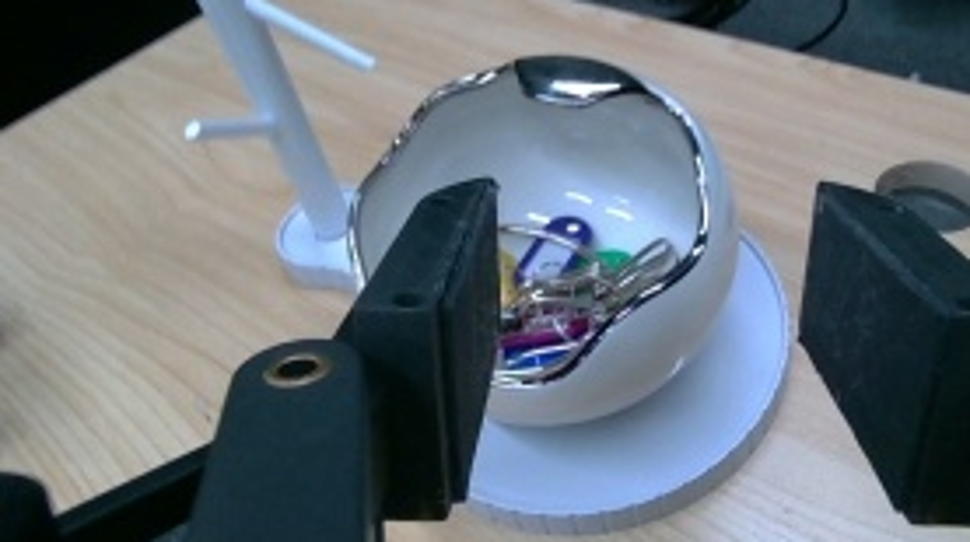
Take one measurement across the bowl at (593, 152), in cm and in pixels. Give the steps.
Actual size ≈ 13.6 cm
Edge pixels: (429, 95), (681, 362)
Size in pixels = √((681 - 429)² + (362 - 95)²) = 367 px
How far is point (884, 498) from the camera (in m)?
0.260
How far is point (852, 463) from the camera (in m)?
0.270
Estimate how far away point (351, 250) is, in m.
0.265
